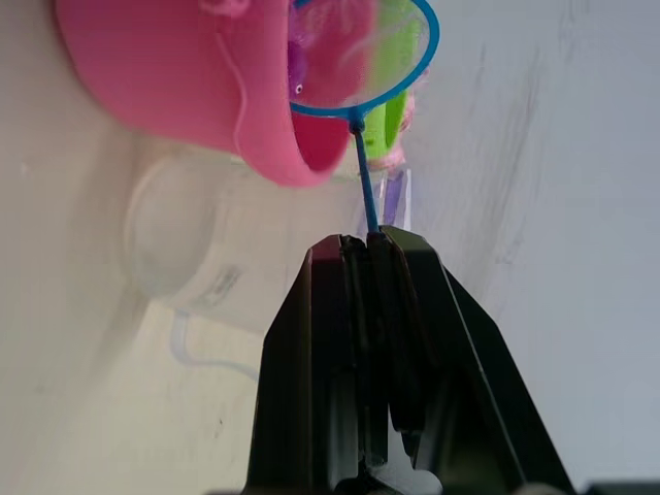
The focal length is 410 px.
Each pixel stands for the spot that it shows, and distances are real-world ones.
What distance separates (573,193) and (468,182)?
0.180 m

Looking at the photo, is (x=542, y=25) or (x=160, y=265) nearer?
(x=160, y=265)

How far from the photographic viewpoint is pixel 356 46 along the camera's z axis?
0.574 feet

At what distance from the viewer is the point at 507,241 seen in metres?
0.771

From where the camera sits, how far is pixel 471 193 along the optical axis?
77.5 cm

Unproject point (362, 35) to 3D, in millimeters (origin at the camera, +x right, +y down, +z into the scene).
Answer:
(14, -90, 173)

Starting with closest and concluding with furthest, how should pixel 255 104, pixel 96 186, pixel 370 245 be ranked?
1. pixel 370 245
2. pixel 255 104
3. pixel 96 186

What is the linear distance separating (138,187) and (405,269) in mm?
176

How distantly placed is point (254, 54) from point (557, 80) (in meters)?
0.723

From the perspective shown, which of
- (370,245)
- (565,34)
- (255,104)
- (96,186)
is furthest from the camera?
(565,34)

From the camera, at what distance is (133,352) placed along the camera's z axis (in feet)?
0.739

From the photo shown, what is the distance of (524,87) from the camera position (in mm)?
693

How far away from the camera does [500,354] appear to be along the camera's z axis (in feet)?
0.200

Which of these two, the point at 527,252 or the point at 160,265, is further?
the point at 527,252

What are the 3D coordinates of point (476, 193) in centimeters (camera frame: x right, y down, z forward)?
(28.2, -9.8, 77.1)

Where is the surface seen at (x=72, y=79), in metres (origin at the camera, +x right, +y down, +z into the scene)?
(-0.101, -0.064, 0.156)

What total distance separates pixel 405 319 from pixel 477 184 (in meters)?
0.762

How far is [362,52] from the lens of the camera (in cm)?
17.5

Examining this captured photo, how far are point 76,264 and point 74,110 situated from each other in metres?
0.067

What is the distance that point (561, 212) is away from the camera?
0.720 metres

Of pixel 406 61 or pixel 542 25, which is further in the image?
pixel 542 25

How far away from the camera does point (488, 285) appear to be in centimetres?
81.1

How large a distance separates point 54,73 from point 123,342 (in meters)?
0.136
